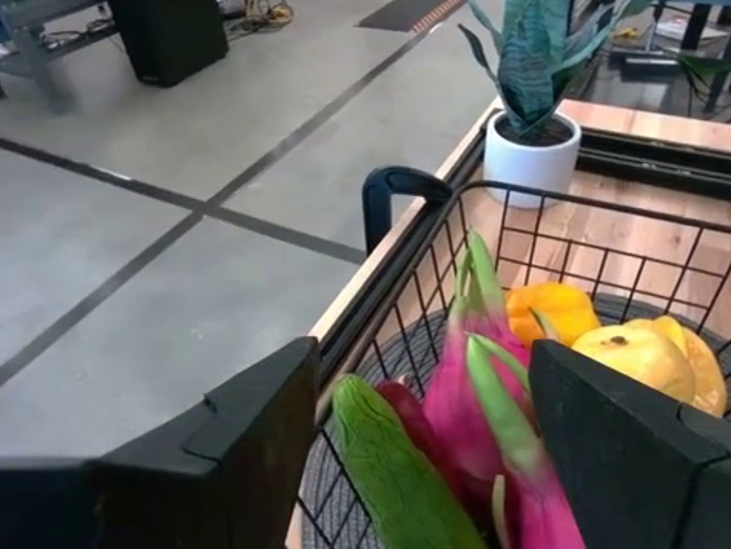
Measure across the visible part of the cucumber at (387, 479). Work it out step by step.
Real span ≈ 3.4 cm
Opposite edges: (362, 497), (423, 455)
Span in the image = √((423 - 362)² + (497 - 455)²) = 74 px
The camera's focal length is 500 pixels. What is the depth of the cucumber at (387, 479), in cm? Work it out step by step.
Distance from the camera = focal length × real span / span in the image = 500 × 3.4 / 74 = 23.0 cm
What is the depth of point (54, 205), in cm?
206.9
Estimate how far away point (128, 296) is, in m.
1.659
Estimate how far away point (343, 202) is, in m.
1.962
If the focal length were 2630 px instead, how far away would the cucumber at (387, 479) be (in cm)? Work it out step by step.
Distance from the camera = focal length × real span / span in the image = 2630 × 3.4 / 74 = 120.8 cm
